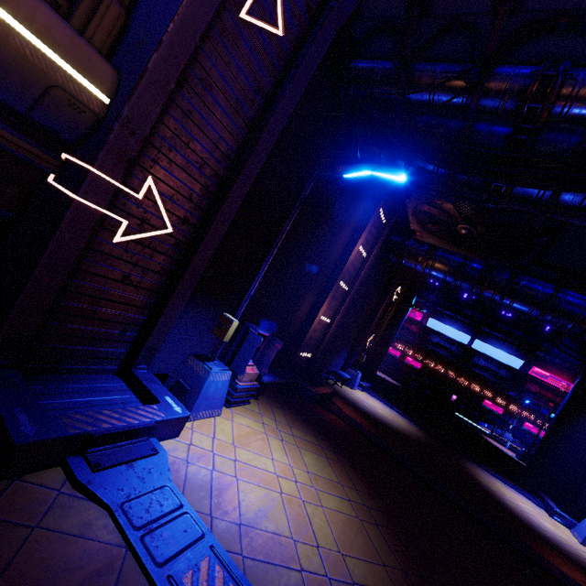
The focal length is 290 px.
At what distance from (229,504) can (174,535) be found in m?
1.09

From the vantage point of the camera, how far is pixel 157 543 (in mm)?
3191

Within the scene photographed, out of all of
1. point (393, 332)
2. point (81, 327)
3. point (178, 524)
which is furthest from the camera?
point (393, 332)

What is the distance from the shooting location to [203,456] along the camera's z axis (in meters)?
5.02

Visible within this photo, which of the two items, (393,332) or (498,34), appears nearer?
(498,34)

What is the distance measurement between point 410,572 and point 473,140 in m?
8.42

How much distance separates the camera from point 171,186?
488cm

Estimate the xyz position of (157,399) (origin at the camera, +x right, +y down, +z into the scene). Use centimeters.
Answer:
(-235, 185, 509)

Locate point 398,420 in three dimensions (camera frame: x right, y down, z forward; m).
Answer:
(5.72, 6.90, 15.84)

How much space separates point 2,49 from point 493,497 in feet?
57.2

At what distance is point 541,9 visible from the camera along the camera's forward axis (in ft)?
15.4

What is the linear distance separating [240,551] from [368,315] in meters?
16.1

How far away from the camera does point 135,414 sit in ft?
14.5

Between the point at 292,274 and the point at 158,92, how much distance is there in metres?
6.10

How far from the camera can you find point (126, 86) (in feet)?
12.6

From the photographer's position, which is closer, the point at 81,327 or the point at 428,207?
the point at 81,327

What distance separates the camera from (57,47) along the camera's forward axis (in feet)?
11.0

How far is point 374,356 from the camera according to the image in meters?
28.1

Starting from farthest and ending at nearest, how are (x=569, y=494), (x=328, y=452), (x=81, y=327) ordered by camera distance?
(x=569, y=494), (x=328, y=452), (x=81, y=327)

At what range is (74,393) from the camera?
4.52m

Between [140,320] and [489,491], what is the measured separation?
590 inches

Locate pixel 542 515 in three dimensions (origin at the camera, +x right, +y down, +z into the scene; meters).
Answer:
(10.94, 9.78, 12.85)
